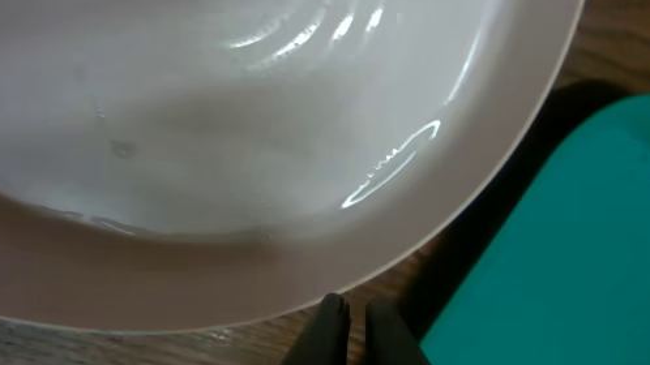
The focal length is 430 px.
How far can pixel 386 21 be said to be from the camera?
119 millimetres

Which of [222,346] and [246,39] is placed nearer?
[246,39]

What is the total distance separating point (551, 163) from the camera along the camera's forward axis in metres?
0.159

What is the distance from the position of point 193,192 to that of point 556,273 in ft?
0.536

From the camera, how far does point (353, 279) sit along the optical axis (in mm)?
122

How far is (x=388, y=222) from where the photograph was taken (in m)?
0.130

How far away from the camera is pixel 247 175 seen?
4.96 inches

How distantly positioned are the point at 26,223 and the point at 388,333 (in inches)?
3.79

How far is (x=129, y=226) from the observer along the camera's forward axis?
0.398 feet

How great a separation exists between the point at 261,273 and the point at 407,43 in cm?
8.0

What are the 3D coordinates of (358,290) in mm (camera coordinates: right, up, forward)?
(13, -41, 161)

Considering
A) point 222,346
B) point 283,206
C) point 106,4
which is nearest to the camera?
point 106,4

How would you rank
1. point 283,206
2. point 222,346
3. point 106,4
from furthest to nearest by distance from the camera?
point 222,346
point 283,206
point 106,4

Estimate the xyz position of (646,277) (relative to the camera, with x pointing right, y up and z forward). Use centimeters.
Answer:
(17.1, -5.0, 21.2)

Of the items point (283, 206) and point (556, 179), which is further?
point (556, 179)

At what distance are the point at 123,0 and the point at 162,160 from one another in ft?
0.136

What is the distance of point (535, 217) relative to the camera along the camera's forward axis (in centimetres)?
17.2

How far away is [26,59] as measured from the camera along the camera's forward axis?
0.104 metres

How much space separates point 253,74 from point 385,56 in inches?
1.51

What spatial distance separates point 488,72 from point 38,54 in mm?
117

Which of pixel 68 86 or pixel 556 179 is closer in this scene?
pixel 68 86

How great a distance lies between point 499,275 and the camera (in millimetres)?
179

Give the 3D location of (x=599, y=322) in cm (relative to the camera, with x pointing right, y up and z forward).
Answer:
(14.5, -7.4, 21.4)
